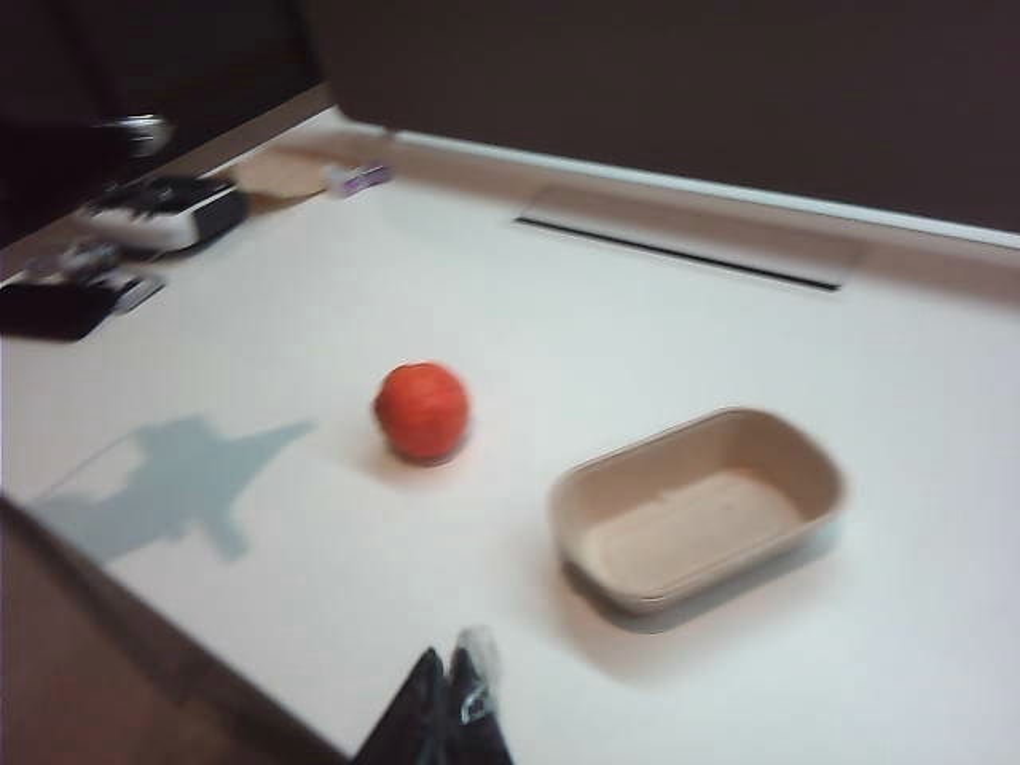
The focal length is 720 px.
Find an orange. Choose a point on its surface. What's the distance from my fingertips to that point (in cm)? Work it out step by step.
Where the fingertips would meet: pixel (451, 662), depth ≈ 9.6 cm
Orange: pixel (423, 408), depth ≈ 54.0 cm
Ahead = object depth − fingertip depth = 54.0 − 9.6 = 44.4 cm
Right of the fingertips ≈ -6.3 cm
Down from the fingertips ≈ -1.6 cm
Total distance = √(ahead² + right² + down²) = √(44.4² + (-6.3)² + (-1.6)²) = 44.9 cm
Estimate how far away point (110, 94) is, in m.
2.273
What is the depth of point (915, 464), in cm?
52.4
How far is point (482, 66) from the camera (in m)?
0.895
